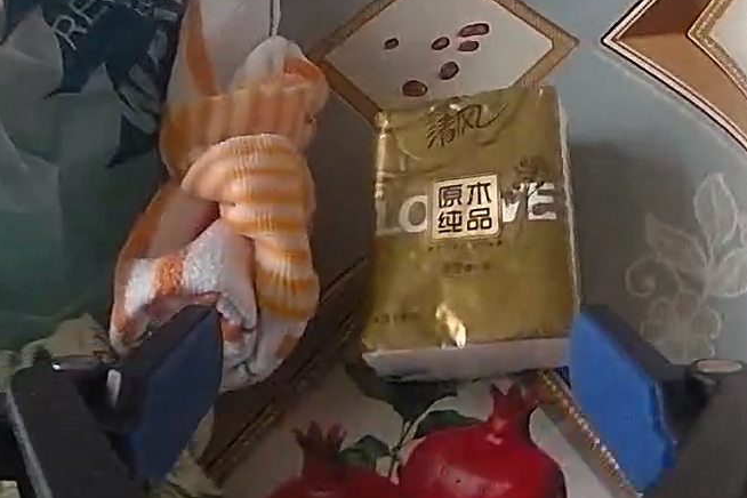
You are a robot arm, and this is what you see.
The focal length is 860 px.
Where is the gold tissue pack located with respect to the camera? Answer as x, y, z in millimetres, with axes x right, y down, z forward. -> [19, 26, 216]
